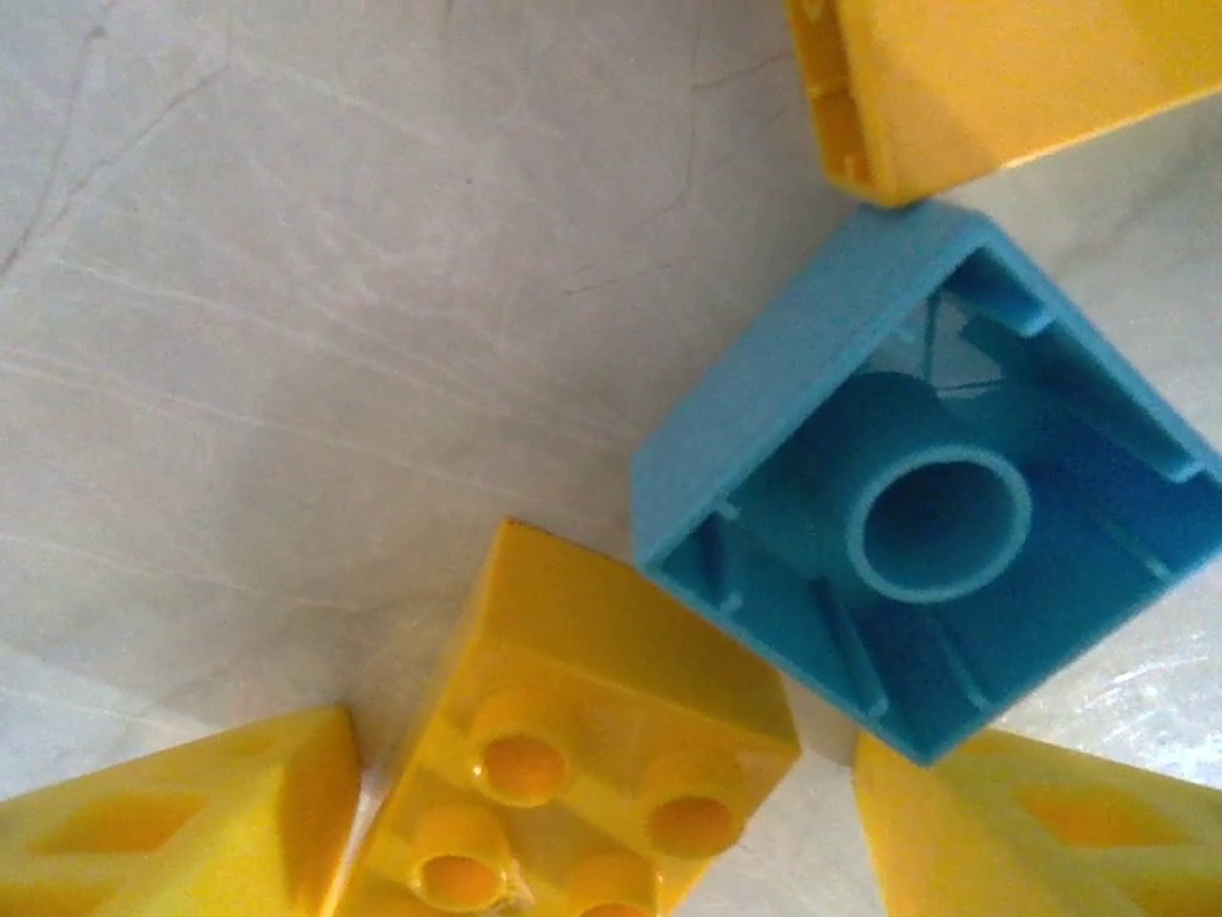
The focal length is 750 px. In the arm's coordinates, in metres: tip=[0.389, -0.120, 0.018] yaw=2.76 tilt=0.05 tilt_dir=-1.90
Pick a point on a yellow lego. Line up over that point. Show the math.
Yellow lego: at (604, 740)
Going straight down, the gripper lands at: (606, 744)
Gap right in the picture: about -0.001 m
Gap up in the picture: about 0.020 m
Picture right, in the arm's axes = (cos(yaw), sin(yaw)) = (cos(2.76), sin(2.76)) = (-0.928, 0.372)
Picture up, in the arm's axes = (-sin(yaw), cos(yaw)) = (-0.372, -0.928)
Move = gap right * picture right + gap up * picture up = -0.001 * (-0.928, 0.372) + 0.020 * (-0.372, -0.928) = (-0.007, -0.019) m
Target = tip + move = (0.389, -0.120) + (-0.007, -0.019) = (0.382, -0.139) m
Length of the move = sqrt((-0.007)^2 + (-0.019)^2) = 0.02025 m
Already lined up (within 0.02 m)? 0.02025 >= 0.02, so no
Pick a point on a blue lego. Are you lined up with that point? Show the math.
Blue lego: at (923, 488)
Going straight down, the gripper lands at: (606, 744)
Gap right in the picture: about 0.026 m
Gap up in the picture: about 0.043 m
Picture right, in the arm's axes = (cos(yaw), sin(yaw)) = (cos(2.76), sin(2.76)) = (-0.928, 0.372)
Picture up, in the arm's axes = (-sin(yaw), cos(yaw)) = (-0.372, -0.928)
Move = gap right * picture right + gap up * picture up = 0.026 * (-0.928, 0.372) + 0.043 * (-0.372, -0.928) = (-0.040, -0.030) m
Target = tip + move = (0.389, -0.120) + (-0.040, -0.030) = (0.349, -0.150) m
Length of the move = sqrt((-0.040)^2 + (-0.030)^2) = 0.050 m
Lined up (within 0.02 m)? 0.050 >= 0.02, so no
